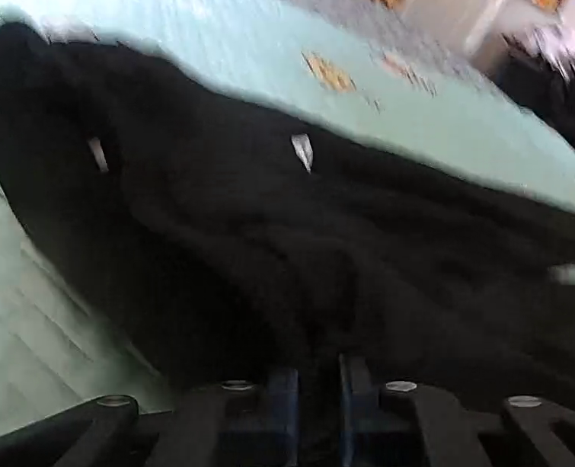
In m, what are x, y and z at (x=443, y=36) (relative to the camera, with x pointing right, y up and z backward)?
(0.897, 1.146, -3.077)

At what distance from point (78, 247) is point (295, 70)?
47.8cm

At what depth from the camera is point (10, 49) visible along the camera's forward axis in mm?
221

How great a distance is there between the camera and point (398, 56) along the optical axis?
1057mm

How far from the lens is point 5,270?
0.21 metres

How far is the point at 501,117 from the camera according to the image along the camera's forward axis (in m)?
1.08

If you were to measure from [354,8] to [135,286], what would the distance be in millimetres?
1365

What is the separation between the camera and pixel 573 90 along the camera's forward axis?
198.6 cm

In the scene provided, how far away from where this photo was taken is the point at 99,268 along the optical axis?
18.5 centimetres

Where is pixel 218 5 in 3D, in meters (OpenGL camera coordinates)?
(-0.095, 0.304, -0.718)

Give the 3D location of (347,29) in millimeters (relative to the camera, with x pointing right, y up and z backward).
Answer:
(114, 397, -1056)

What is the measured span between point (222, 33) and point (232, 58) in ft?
0.24

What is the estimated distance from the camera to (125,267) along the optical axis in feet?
0.59

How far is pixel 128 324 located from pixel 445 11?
3.37 m

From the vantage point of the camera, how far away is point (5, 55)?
22.0cm

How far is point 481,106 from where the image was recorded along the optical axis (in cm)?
105.7
